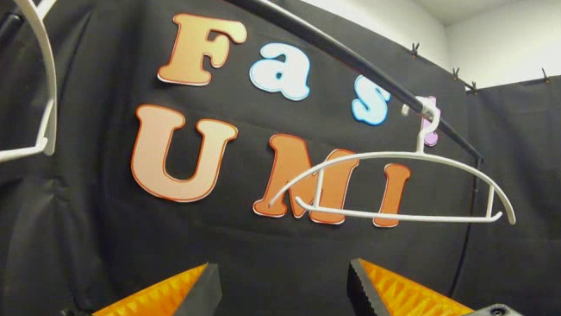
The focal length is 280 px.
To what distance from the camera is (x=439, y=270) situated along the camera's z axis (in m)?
1.127

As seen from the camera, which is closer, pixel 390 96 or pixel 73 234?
pixel 73 234

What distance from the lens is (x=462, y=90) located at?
138.1cm

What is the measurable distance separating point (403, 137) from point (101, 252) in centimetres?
134.2

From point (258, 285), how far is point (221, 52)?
0.939 m

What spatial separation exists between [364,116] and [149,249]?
1.002 m

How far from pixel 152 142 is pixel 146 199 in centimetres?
21.0

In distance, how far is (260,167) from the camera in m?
0.917

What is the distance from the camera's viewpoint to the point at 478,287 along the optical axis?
0.997 m

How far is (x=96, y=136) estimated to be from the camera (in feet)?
2.567

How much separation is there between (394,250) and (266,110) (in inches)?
33.28

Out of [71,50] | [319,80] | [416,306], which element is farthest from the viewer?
[319,80]

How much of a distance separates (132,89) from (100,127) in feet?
0.612

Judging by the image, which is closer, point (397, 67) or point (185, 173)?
point (185, 173)

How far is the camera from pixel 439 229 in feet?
3.779

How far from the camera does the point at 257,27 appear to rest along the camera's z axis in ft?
3.134

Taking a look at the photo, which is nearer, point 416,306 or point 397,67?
point 416,306

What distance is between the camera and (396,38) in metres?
1.476

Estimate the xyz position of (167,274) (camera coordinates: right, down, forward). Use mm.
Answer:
(-382, 453, 809)

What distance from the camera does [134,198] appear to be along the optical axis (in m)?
0.806

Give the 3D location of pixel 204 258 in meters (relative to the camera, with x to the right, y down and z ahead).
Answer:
(-0.248, 0.377, 0.829)

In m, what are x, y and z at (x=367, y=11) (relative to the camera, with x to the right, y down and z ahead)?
(0.517, -0.975, 1.363)

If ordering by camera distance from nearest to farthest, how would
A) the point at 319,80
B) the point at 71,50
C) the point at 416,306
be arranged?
the point at 416,306 → the point at 71,50 → the point at 319,80
